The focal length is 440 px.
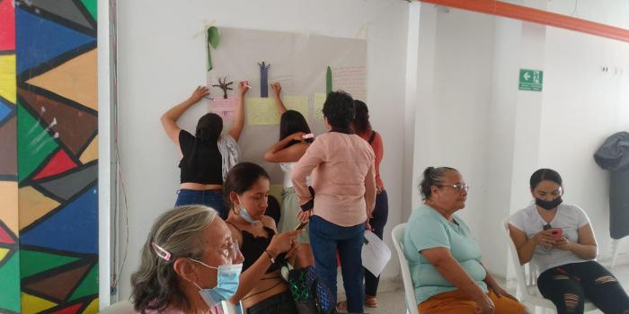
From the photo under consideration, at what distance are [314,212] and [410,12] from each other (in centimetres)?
188

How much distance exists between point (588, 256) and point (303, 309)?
1.68 metres

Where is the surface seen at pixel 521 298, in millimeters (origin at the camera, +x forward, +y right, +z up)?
(2469, 1165, -796)

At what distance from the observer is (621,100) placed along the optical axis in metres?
4.39

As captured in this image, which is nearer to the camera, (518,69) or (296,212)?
(296,212)

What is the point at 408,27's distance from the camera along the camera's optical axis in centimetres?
351

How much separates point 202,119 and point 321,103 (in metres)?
0.94

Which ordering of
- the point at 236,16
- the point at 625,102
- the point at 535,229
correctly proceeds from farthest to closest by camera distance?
the point at 625,102, the point at 236,16, the point at 535,229

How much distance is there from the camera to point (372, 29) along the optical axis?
3.37 m

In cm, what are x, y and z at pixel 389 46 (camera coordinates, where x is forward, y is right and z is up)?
(346, 59, 87)

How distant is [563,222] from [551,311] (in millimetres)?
625

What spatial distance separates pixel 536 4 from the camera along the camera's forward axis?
3.62m

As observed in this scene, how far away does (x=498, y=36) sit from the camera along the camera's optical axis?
3785 mm

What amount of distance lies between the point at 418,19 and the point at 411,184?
1.29m

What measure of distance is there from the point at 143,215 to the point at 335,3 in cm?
200

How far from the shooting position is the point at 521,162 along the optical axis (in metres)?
3.69

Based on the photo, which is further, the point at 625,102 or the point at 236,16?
the point at 625,102

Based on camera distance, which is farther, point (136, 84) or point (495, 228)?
point (495, 228)

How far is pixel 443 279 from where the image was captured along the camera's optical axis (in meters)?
1.97

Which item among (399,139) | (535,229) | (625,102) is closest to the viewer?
(535,229)

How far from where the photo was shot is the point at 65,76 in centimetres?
138

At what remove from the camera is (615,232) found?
13.8 ft

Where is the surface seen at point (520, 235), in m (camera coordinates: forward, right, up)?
(2.44, 1.15, -0.44)
